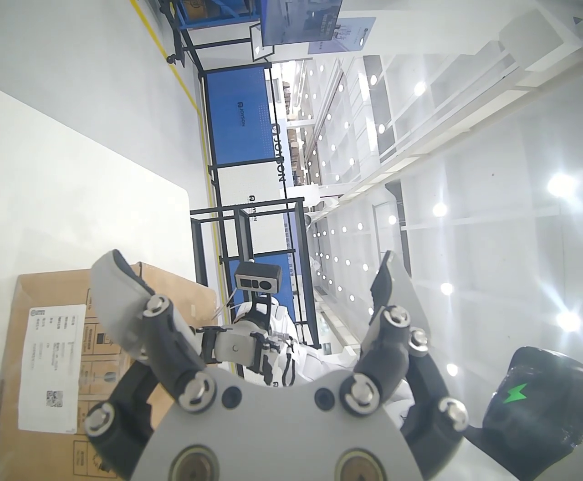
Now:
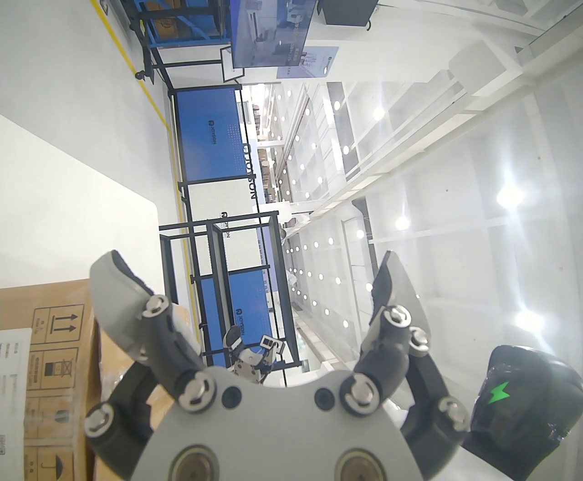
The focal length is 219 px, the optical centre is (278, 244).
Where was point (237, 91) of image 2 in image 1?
[267, 69]
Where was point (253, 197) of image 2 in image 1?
[281, 179]
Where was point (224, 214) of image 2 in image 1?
[251, 197]
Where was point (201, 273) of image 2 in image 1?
[229, 254]
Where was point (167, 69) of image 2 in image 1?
[197, 51]
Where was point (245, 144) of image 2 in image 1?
[274, 124]
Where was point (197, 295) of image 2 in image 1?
[225, 275]
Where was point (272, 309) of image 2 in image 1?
[296, 292]
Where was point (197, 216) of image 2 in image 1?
[226, 200]
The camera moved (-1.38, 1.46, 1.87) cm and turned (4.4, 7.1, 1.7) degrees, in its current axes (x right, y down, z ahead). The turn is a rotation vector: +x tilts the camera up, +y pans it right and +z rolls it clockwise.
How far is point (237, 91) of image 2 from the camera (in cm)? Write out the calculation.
Same point in image 1: (267, 69)
Lens distortion: too large to triangulate
Depth by eye: about 358.7 cm
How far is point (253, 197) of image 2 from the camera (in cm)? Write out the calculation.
Same point in image 1: (281, 179)
Lens distortion: small
Without the rotation = (281, 179) rotated by (-4.4, -7.1, -1.7) degrees = (252, 197)
Shift in x = 252 - 253 = -1 px, too small to triangulate
Depth by eye: about 348.3 cm
